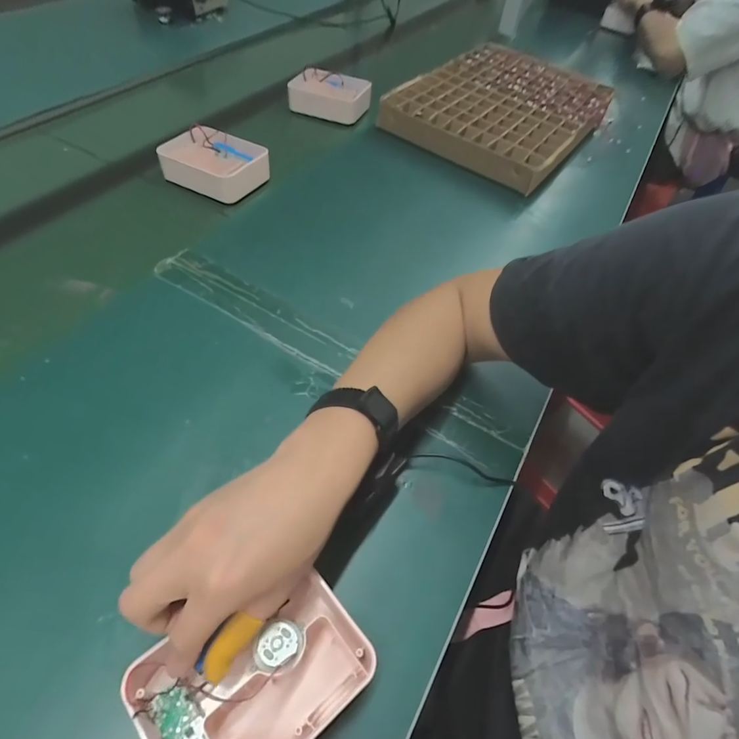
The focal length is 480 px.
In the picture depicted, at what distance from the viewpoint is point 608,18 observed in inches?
49.66

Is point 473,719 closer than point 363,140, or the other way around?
point 473,719

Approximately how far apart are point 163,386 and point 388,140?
55.5 centimetres

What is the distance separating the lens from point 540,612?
0.397m

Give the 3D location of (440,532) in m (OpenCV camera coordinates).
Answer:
(0.060, 0.138, 0.404)

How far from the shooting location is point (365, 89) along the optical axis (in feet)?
2.684

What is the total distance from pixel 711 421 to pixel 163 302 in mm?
484

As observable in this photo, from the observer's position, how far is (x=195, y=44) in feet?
3.430

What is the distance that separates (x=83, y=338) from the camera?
0.467 m

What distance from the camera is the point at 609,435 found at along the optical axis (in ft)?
1.143

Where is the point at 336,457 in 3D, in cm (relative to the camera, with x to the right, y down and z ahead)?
(-2.2, 5.8, 31.5)

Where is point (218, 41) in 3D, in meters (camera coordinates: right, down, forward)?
(-0.336, -0.729, 1.059)

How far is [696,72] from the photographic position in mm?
1087

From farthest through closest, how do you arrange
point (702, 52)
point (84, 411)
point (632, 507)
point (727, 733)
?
point (702, 52) > point (84, 411) > point (632, 507) > point (727, 733)

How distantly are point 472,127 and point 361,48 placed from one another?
55.1 centimetres

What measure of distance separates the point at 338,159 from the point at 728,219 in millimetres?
597

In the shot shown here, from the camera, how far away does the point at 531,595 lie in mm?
410

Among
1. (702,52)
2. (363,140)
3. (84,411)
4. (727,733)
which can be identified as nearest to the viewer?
(727,733)

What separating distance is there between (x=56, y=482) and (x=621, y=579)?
442 mm

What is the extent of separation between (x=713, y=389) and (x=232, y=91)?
1.234 m

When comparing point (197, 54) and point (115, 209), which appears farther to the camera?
point (197, 54)

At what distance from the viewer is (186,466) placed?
40.4cm

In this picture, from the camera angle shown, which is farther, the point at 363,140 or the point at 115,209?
the point at 363,140
